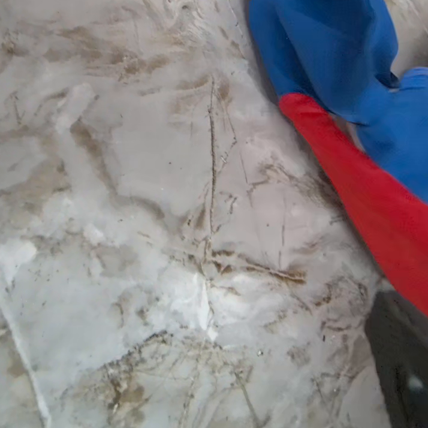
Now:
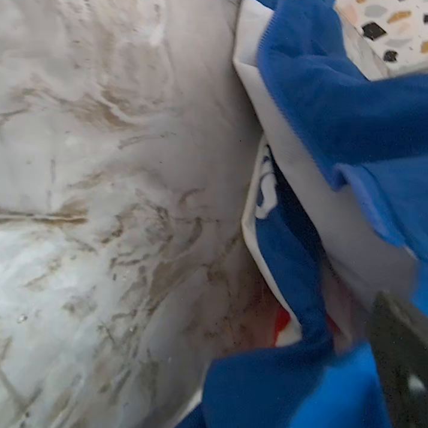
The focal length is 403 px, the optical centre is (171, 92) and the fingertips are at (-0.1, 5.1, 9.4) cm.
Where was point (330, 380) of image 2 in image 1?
out of view
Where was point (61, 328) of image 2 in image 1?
[285, 370]
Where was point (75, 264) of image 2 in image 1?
[296, 318]
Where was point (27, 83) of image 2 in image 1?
[268, 159]
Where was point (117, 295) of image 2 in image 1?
[325, 355]
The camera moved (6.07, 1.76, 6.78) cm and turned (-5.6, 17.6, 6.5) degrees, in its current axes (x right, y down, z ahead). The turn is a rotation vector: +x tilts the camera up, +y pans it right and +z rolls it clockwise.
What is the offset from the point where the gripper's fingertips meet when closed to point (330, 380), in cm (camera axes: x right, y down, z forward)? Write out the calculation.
Match in image 1: out of view, so can't triangulate
Depth by eye ≈ 16.6 cm
Right of the camera ≈ 6.6 cm
Down from the camera ≈ 11.1 cm
From the fingertips = (right, down, depth) - fingertips = (6.6, 11.1, 16.6) - (-0.1, 5.1, 9.4) = (6.7, 6.0, 7.2) cm
Between the fingers? no
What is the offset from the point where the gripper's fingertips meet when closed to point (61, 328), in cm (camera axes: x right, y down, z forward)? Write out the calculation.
Match in image 1: (285, 370)
Lens distortion: small
With the camera's turn undone = (285, 370) rotated by (5.6, -17.6, -6.5) degrees = (181, 298)
Parallax in x = 181 - 61 = 120 px
Pixels from centre = 181 - 171 = 10 px
Depth = (focal length × move right - pixels from centre × move ahead) / parallax = (403 × 6.07 - 10 × 6.78) / 120 = (2446.21 - 67.8) / 120 = 2378.41 / 120 = 19.8 cm
Right of the camera ≈ -5.4 cm
Down from the camera ≈ 10.8 cm
From the fingertips = (right, down, depth) - fingertips = (-5.4, 10.8, 19.8) - (-0.1, 5.1, 9.4) = (-5.3, 5.7, 10.4) cm
Between the fingers? no
